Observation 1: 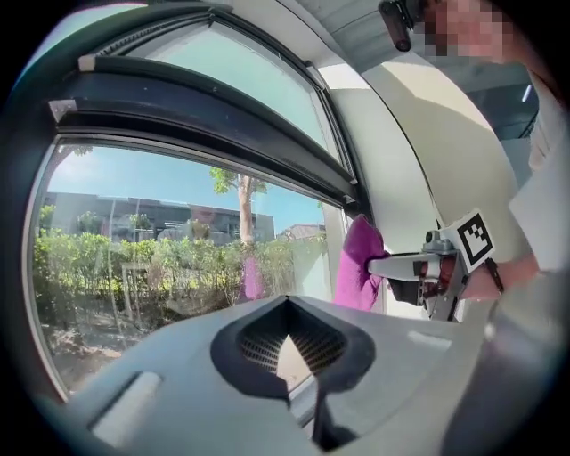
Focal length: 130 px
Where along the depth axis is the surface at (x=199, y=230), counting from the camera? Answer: Around 24 cm.
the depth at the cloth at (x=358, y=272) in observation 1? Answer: Maybe 18 cm.
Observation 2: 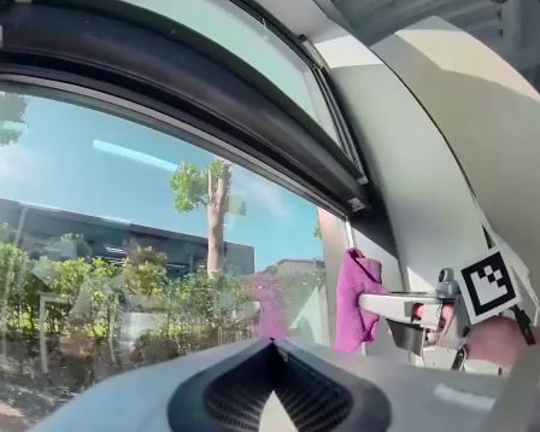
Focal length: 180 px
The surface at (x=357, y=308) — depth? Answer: Maybe 22 cm.
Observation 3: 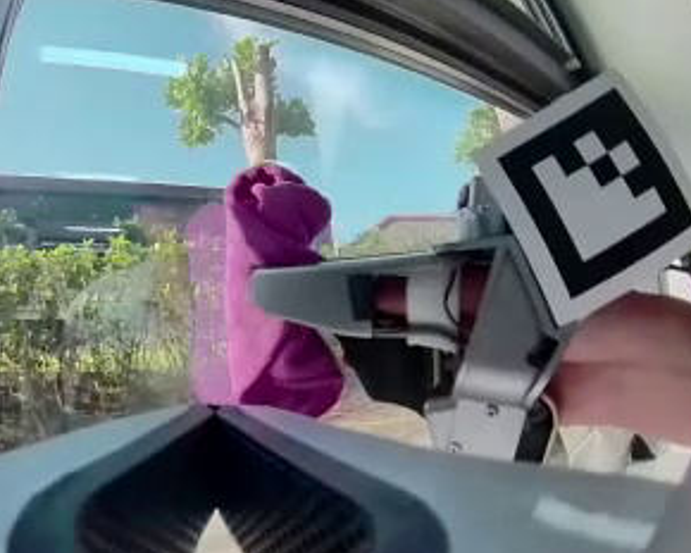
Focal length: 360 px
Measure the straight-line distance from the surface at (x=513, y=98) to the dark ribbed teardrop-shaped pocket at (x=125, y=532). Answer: The distance is about 71 cm.
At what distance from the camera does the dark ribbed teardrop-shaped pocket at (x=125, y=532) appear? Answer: The depth is 6 cm.
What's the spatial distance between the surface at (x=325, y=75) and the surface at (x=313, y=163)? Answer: 11 cm or so.
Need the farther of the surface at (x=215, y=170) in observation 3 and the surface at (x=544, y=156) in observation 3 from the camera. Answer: The more distant is the surface at (x=215, y=170) in observation 3.
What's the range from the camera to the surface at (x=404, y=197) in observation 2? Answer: About 49 cm.
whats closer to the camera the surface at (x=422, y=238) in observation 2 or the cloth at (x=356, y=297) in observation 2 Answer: It looks like the cloth at (x=356, y=297) in observation 2 is nearer.
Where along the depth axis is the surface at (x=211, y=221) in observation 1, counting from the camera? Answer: Its depth is about 26 cm.
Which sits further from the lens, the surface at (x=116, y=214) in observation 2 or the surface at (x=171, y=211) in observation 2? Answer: The surface at (x=171, y=211) in observation 2 is further away.
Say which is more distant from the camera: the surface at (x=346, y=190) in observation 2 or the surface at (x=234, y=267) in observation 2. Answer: The surface at (x=346, y=190) in observation 2 is deeper.
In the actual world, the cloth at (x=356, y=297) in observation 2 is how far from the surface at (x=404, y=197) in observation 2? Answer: Roughly 44 cm.
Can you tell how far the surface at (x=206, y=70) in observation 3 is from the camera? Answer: Depth: 28 cm.
